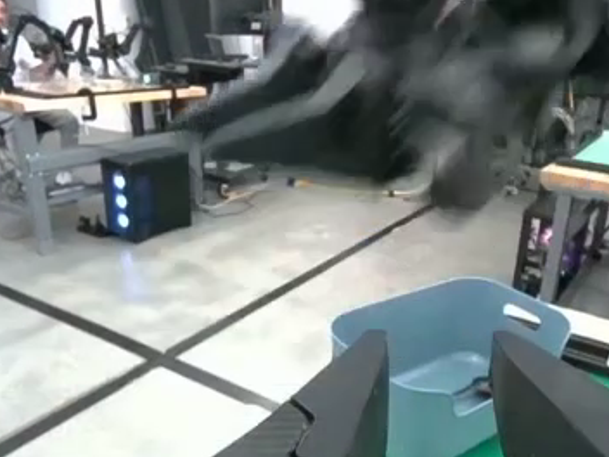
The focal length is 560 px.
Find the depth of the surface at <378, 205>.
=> It's roughly 13.6 feet from the lens.
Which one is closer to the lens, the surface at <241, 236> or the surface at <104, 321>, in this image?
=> The closer one is the surface at <104, 321>.
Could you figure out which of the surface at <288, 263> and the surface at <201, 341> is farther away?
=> The surface at <288, 263>.
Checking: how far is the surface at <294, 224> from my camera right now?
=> That's 12.3 feet.
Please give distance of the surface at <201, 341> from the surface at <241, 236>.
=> Approximately 4.0 feet.
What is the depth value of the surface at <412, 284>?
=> It's 9.4 feet away.
